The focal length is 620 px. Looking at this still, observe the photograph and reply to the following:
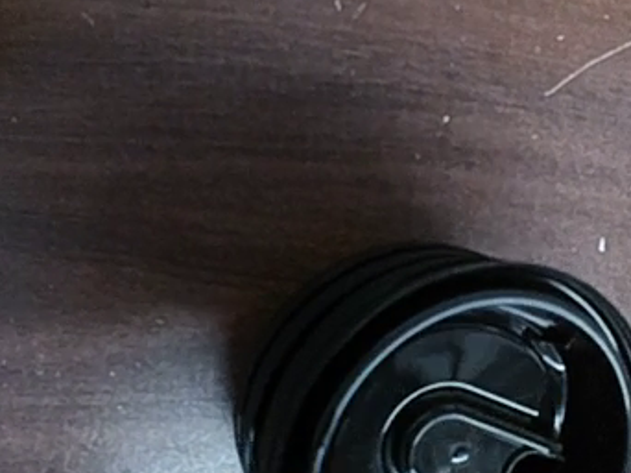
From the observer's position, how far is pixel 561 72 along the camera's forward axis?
0.183m

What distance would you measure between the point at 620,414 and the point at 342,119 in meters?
0.104

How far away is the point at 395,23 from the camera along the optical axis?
16.8 cm

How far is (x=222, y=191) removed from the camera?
0.160 meters

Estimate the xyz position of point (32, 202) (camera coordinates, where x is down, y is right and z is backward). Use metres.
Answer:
(-0.008, -0.072, -0.147)

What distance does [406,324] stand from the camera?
0.362ft

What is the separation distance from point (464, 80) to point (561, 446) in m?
0.105

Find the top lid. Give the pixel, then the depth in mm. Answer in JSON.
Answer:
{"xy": [451, 420], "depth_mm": 135}

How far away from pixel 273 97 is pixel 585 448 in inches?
4.68

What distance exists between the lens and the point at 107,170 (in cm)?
15.2

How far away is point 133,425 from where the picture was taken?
159 mm

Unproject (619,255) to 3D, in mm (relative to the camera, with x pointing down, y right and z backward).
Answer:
(8, 104, -195)

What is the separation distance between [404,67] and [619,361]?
9.8 centimetres

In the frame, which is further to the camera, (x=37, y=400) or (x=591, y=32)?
(x=591, y=32)

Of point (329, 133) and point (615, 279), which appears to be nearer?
point (329, 133)

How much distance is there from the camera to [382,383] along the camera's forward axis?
5.11 inches

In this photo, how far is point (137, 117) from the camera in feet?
0.500

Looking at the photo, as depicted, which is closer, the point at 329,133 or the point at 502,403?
the point at 502,403
